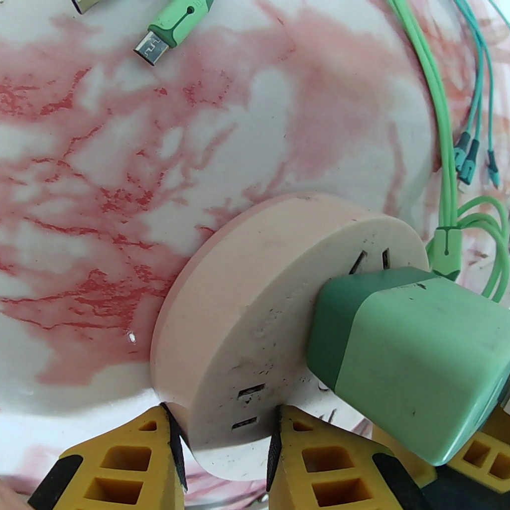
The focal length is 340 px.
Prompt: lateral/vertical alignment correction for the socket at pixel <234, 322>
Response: 0.007 meters to the right, then 0.039 meters up.

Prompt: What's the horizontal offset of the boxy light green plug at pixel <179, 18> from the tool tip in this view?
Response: 0.004 meters to the left.

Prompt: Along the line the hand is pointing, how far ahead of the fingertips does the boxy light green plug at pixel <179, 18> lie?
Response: 0.019 meters.

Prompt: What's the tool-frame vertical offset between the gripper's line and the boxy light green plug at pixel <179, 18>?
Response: 0.103 meters up.

